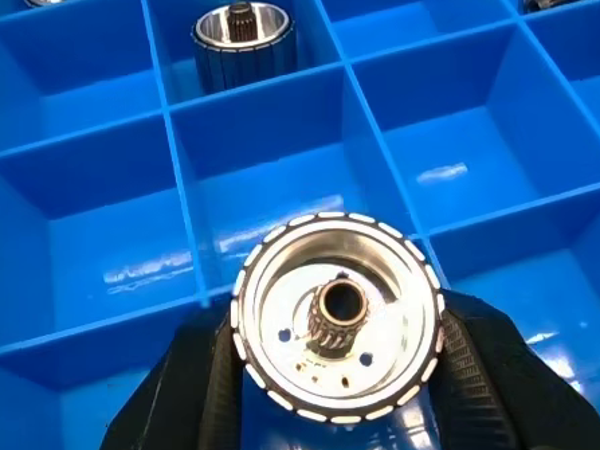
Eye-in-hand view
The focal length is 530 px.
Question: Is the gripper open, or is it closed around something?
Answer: Closed around a metal part

Question: depth of the spot at (596,6)
Round it. Reply in plain English.
Answer: The depth of the spot at (596,6) is 15 cm.

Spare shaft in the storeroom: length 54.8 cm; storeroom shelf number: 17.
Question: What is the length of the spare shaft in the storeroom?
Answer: 54.8 cm

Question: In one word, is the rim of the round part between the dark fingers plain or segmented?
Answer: Segmented

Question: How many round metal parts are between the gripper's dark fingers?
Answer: There is one round metal part between the fingers.

Question: How far is the metal roller located at (336,316) located from the spot at (596,6)? Round it. Reply in plain English.
Answer: The vector from the metal roller located at (336,316) to the spot at (596,6) has a length of 12 cm.

